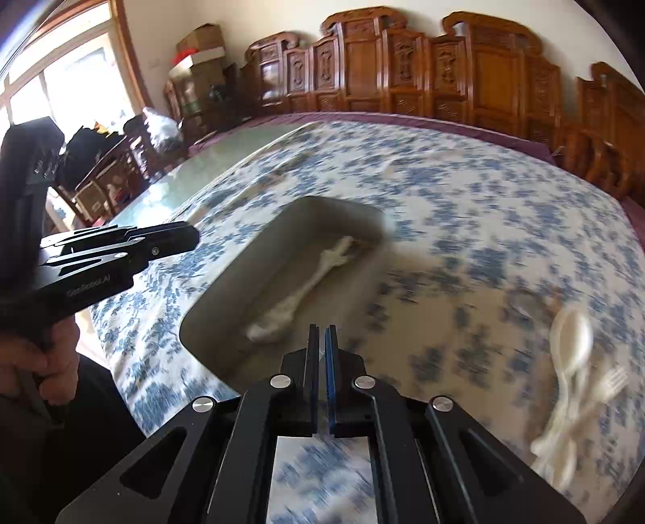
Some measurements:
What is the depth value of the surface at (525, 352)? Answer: 6.3 in
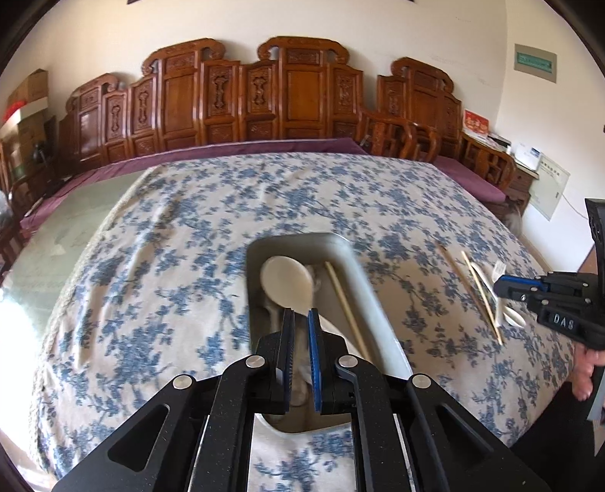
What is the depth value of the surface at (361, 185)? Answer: 20.7 in
